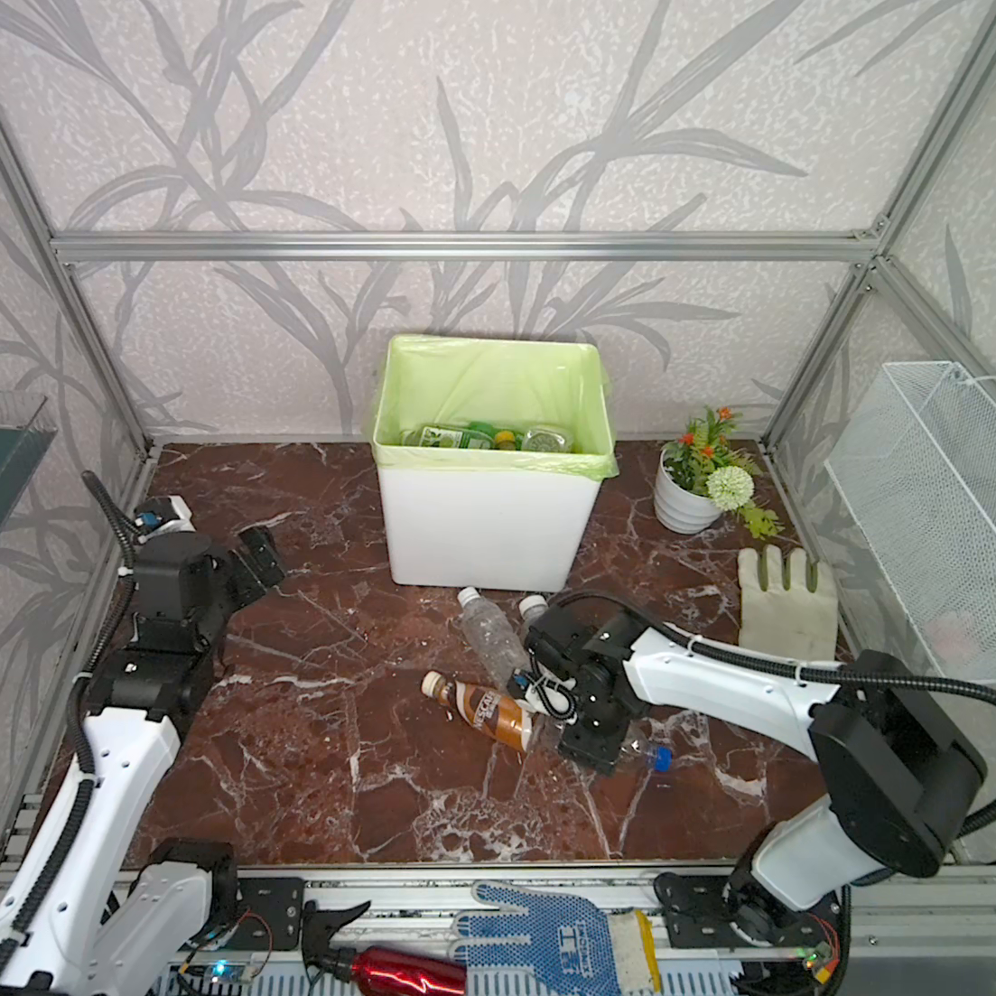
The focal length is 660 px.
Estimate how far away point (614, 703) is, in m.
0.694
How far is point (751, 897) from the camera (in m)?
0.656
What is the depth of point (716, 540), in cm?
110.0
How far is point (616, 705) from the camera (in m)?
0.700
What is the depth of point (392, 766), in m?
0.863
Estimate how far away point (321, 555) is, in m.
1.082
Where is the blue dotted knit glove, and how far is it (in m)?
(570, 942), 0.726 m
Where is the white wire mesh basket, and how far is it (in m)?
(995, 586), 0.781 m
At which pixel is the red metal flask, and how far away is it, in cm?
(437, 985), 66.9 cm
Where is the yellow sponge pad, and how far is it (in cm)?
(633, 936), 73.0 cm
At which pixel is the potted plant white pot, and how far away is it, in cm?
(703, 476), 100.4 cm
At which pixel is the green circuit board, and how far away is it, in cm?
(185, 980), 72.3 cm
